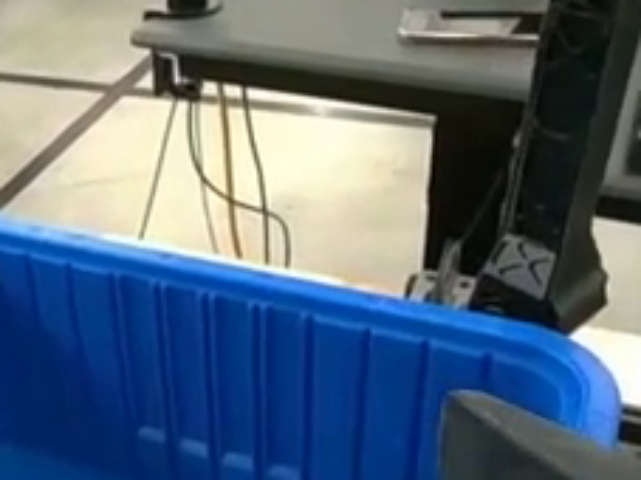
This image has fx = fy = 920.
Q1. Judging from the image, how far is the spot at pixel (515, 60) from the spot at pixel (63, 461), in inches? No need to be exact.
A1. 22 in

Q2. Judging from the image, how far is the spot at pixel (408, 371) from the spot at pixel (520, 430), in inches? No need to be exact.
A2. 17 in

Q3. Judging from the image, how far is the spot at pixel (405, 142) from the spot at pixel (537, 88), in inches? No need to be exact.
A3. 89 in

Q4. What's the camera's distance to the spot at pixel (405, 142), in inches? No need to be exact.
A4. 110 in

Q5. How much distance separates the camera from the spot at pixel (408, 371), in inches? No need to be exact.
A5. 21 in

